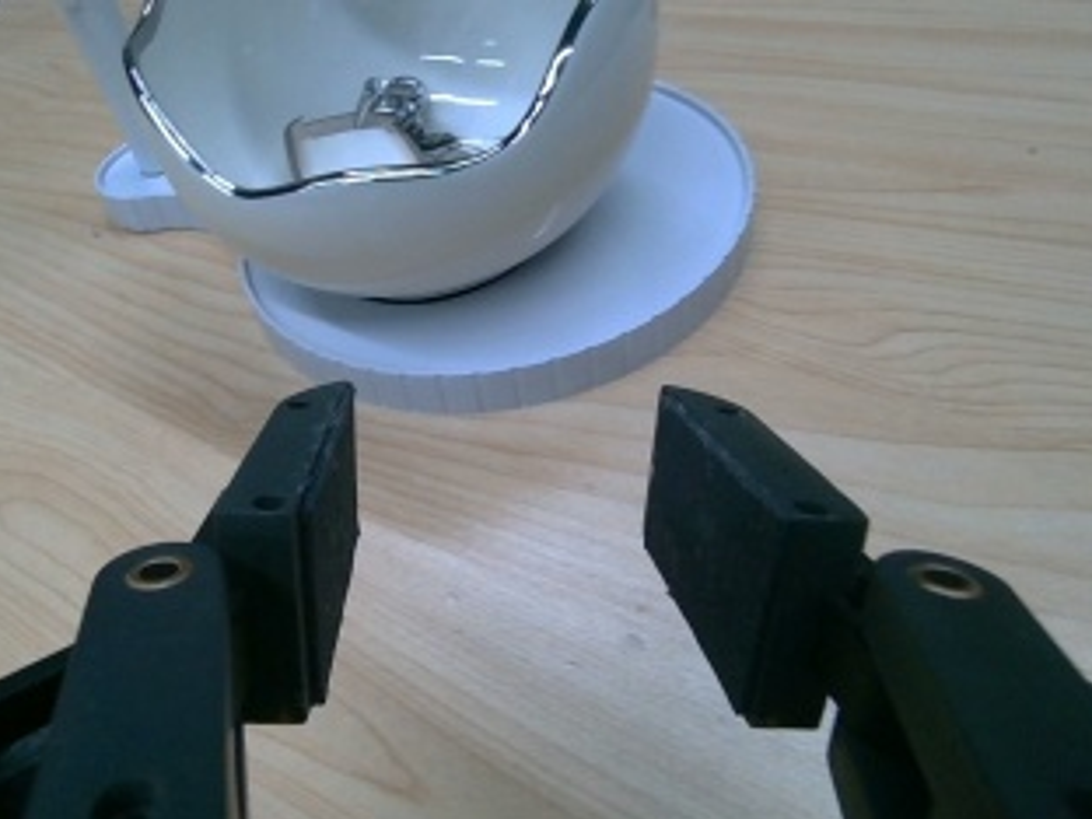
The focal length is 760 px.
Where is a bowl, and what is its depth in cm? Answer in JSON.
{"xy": [390, 134], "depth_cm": 24.4}
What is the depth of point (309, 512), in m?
0.08
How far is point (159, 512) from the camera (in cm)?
20.8
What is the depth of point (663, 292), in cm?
20.6
